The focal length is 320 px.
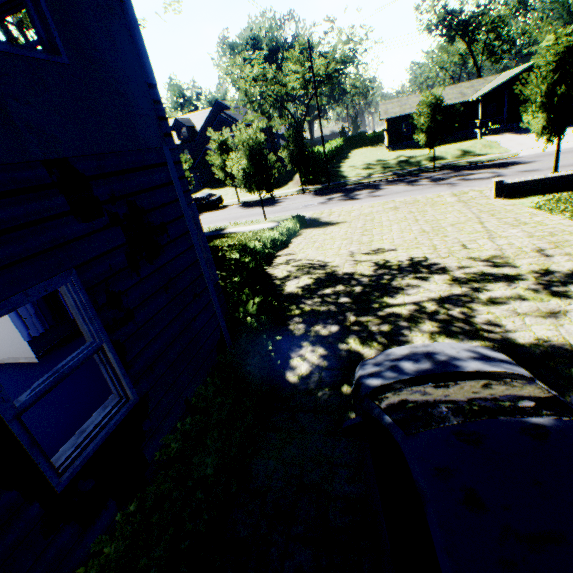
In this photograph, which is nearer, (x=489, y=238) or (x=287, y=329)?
(x=287, y=329)

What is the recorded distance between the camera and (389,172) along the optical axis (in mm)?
31251

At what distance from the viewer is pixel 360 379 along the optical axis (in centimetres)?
383

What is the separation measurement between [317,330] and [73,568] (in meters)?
4.96

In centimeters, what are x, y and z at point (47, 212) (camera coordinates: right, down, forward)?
(-206, -64, 277)

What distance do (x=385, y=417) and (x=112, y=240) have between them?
3.23 meters

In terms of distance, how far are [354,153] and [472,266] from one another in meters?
51.6

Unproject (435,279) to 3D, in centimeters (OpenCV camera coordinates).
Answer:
(364, -18, 778)

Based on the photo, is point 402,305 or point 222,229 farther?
point 222,229

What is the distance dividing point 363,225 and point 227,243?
6.88 m

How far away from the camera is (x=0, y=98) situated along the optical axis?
248 centimetres

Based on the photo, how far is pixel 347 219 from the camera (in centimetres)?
1823

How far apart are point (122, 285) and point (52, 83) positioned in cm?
196

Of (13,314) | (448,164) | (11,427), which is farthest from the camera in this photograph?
(448,164)

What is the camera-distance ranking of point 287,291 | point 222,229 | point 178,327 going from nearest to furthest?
point 178,327 < point 287,291 < point 222,229

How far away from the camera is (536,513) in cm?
175

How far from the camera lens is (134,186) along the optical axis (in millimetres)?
3761

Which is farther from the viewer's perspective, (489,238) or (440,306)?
(489,238)

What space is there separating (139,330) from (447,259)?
7.95 metres

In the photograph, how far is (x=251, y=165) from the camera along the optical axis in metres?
19.7

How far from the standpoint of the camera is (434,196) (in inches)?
753

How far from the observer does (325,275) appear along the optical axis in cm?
936

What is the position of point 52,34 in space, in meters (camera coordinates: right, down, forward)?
(-2.15, -2.31, 2.92)
